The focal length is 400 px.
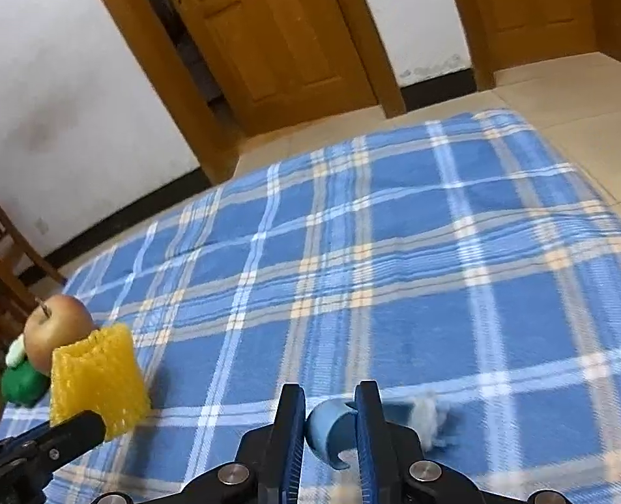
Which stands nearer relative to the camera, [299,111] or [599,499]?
[599,499]

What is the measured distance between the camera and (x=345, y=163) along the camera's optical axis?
0.335 meters

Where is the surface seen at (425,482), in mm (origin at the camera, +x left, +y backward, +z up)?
(-22, -67, -45)

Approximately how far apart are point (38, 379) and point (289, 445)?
0.329m

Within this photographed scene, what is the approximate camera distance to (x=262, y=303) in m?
0.257

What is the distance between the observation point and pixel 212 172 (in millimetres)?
1911

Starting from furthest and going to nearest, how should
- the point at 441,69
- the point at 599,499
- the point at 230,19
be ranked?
1. the point at 230,19
2. the point at 441,69
3. the point at 599,499

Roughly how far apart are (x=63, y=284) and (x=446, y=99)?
2.130 meters

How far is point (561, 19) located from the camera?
5.027 ft

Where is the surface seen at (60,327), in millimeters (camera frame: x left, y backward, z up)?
(195, -265, -53)

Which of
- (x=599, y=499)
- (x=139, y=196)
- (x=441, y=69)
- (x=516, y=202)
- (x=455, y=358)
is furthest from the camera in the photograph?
(x=139, y=196)

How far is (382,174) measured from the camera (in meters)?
0.307

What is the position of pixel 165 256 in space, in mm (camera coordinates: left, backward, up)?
(136, -364, -2)

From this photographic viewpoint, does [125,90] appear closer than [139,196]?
Yes

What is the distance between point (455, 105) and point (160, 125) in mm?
1329

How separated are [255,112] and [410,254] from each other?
2055 mm

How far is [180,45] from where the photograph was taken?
2.054 meters

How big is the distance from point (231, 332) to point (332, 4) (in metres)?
1.786

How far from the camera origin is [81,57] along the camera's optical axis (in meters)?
1.458

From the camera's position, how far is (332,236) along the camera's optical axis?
0.914 ft

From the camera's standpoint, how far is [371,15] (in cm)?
144.4

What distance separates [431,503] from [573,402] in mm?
110

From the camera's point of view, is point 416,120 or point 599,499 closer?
point 599,499
